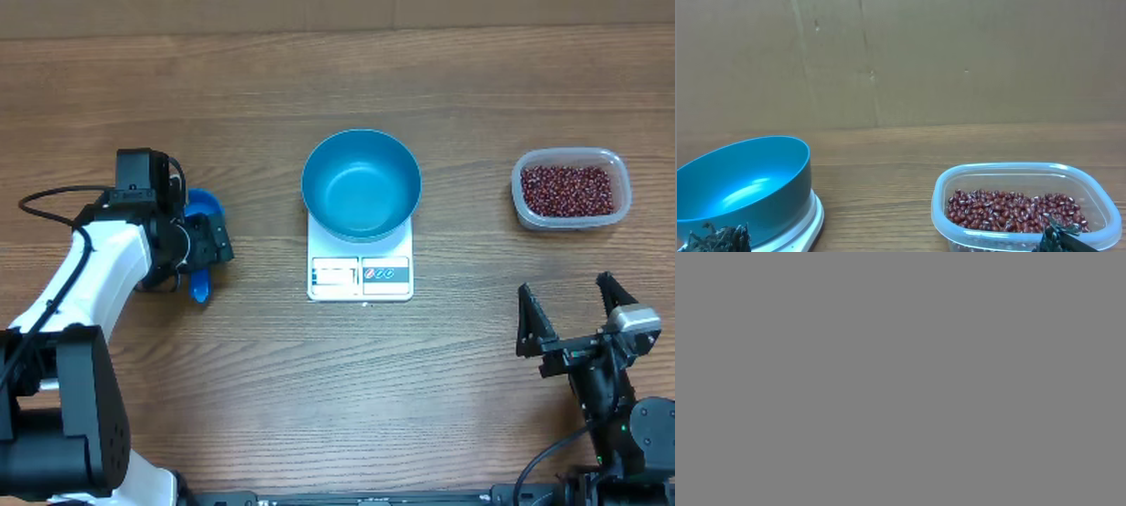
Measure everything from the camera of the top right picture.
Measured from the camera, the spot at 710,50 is 0.658 metres away.
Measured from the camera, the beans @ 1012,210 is 0.299 metres away.
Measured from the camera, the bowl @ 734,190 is 0.388 metres away.
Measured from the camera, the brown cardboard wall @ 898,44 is 0.586 metres away.
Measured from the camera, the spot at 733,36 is 0.636 metres away.
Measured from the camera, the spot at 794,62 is 0.636 metres away.
